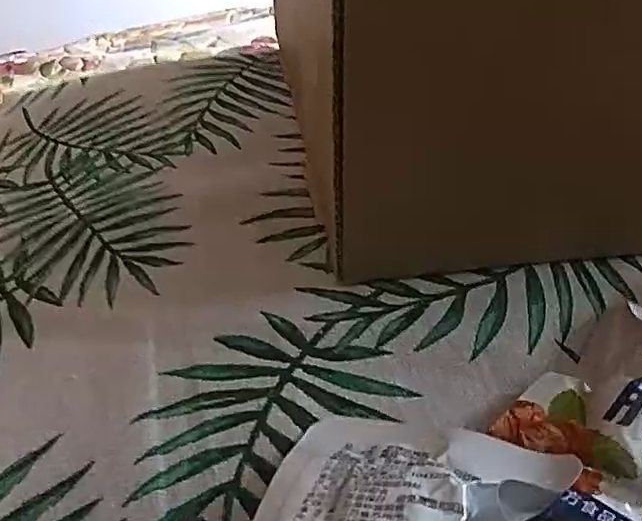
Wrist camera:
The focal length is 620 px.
Camera-to-surface at (104, 356) range?

16.9 cm

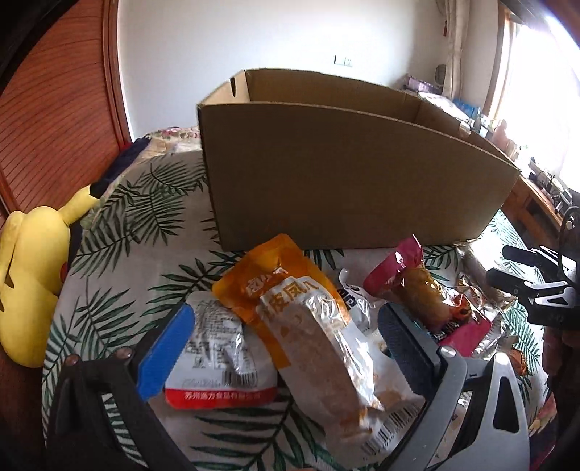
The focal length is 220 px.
Camera-to-surface at (415, 86) range?

136.0 cm

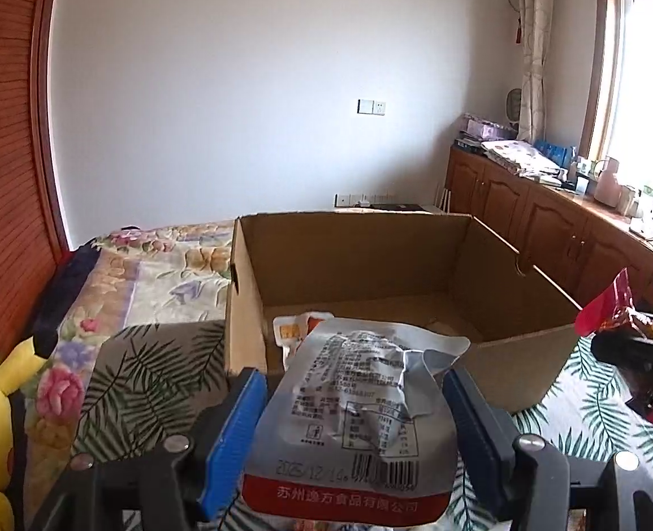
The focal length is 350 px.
Camera-to-surface at (592, 380) range?

32.9 cm

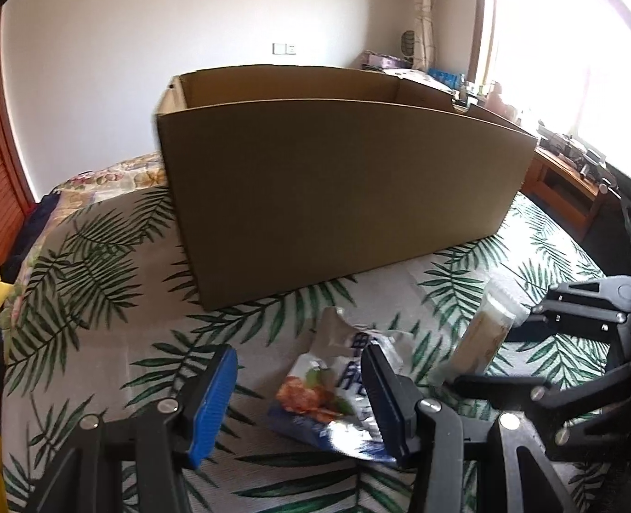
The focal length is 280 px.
Camera-to-surface at (285, 483) range?

9.8 cm

